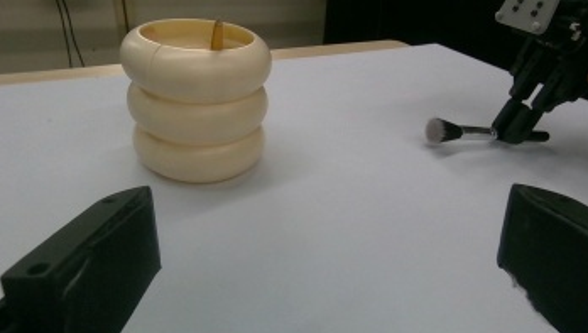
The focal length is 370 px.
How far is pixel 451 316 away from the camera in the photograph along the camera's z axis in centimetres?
20.2

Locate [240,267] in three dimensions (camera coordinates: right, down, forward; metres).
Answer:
(-0.031, 0.060, 0.213)

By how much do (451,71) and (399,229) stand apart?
414 mm

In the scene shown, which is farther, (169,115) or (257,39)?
(257,39)

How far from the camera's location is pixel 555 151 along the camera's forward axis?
0.39m

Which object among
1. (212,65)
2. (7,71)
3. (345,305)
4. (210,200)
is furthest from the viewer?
(7,71)

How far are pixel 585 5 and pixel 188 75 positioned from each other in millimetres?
316

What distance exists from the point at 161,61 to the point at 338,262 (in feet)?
0.54

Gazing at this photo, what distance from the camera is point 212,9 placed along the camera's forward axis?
1576mm

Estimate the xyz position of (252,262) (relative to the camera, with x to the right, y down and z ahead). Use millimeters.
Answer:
(-25, 58, 218)

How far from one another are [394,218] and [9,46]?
1.43 meters

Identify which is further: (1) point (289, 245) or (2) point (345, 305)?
(1) point (289, 245)

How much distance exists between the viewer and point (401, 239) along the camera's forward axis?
250mm

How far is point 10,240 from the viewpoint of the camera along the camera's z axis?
0.21 meters

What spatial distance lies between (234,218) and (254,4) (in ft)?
5.37

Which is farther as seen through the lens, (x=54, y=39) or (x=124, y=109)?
(x=54, y=39)

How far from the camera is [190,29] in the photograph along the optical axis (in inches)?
11.28

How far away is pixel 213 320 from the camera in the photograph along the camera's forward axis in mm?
184

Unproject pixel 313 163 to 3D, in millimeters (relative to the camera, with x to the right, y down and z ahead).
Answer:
(17, -3, 315)

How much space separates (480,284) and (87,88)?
402mm

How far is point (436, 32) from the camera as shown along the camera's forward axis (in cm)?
131.8

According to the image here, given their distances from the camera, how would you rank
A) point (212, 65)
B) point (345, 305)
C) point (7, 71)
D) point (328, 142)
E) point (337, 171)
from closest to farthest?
point (345, 305) → point (212, 65) → point (337, 171) → point (328, 142) → point (7, 71)

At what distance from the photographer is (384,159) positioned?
1.097 feet
